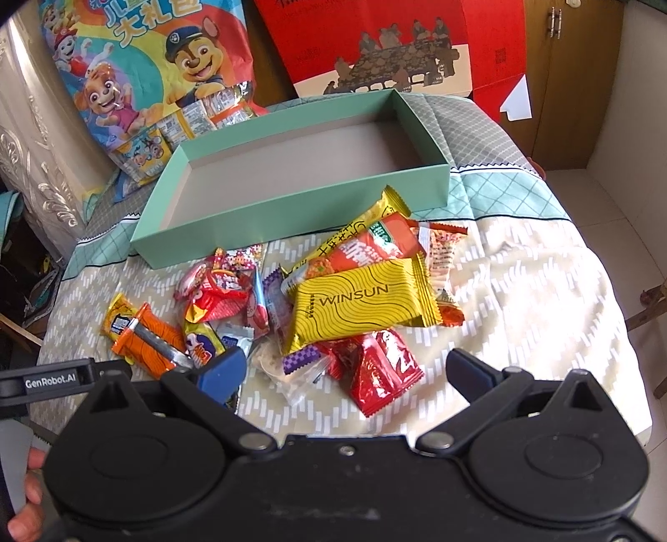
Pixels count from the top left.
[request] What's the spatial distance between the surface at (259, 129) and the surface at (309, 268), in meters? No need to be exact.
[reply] 0.33 m
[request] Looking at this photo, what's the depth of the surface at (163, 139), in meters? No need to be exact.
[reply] 0.46 m
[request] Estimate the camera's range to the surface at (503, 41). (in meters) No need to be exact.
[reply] 0.45 m
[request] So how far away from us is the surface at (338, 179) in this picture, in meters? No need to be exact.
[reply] 0.39 m
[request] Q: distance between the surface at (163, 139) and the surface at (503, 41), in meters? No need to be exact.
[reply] 0.72 m
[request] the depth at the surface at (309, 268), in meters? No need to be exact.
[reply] 0.26 m
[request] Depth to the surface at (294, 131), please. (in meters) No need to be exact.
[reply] 0.48 m
